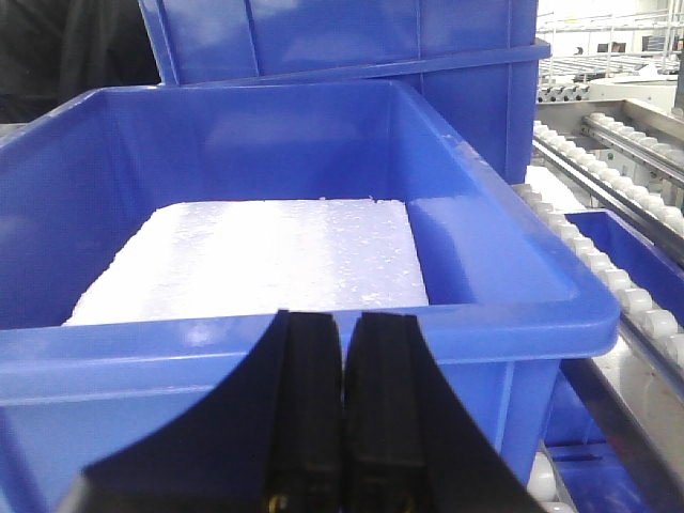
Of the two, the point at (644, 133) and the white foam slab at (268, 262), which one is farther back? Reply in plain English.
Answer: Of the point at (644, 133) and the white foam slab at (268, 262), the more remote from the camera is the point at (644, 133).
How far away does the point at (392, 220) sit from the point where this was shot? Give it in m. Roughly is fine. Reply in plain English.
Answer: From the viewpoint of this photo, the point at (392, 220) is 0.48 metres away.
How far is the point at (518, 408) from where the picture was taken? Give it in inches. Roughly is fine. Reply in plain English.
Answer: The z-distance from the camera to the point at (518, 408) is 8 inches.
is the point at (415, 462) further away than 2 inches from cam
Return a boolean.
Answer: true
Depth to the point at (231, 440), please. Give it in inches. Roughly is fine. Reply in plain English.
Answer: In camera coordinates, the point at (231, 440) has a depth of 3 inches.
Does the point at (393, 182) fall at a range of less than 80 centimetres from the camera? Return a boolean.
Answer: true
